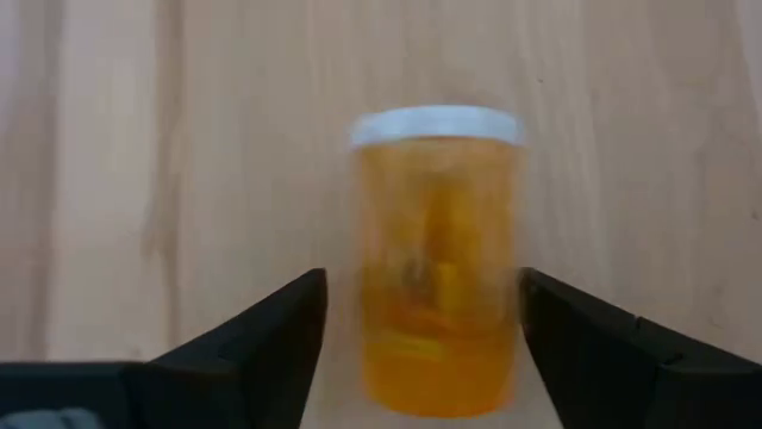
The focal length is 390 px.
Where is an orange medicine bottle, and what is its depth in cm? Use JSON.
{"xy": [439, 257], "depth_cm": 10.2}
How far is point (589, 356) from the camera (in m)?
0.073
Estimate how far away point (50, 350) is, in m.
0.130
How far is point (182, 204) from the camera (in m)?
0.132
